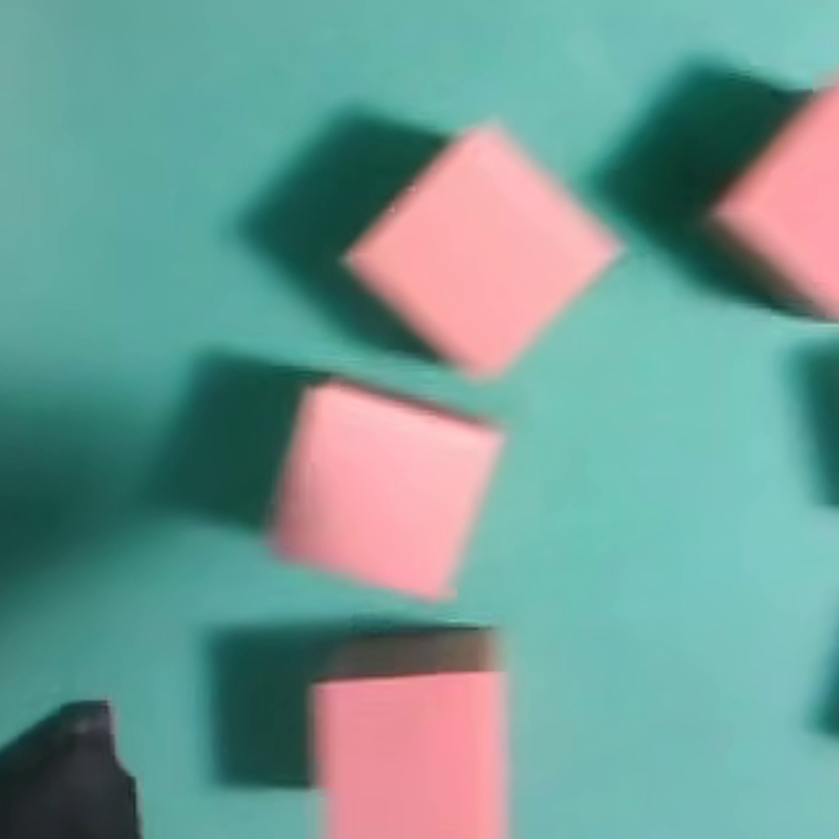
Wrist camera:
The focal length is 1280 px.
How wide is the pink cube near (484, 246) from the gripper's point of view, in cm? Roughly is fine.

Looks like 3 cm.

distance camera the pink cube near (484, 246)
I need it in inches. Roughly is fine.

Maybe 8 in.

